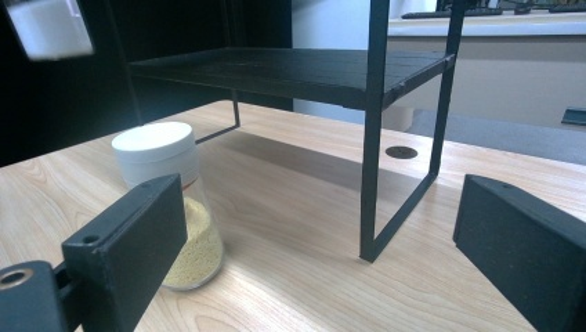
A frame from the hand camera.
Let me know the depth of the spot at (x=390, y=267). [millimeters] ~268 mm
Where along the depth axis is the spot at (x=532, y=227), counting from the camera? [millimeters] ~70 mm
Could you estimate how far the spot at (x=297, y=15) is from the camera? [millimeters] ~1772 mm
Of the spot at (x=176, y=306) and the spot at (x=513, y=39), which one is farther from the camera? The spot at (x=513, y=39)
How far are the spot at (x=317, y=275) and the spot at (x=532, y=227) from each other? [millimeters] ~214 mm
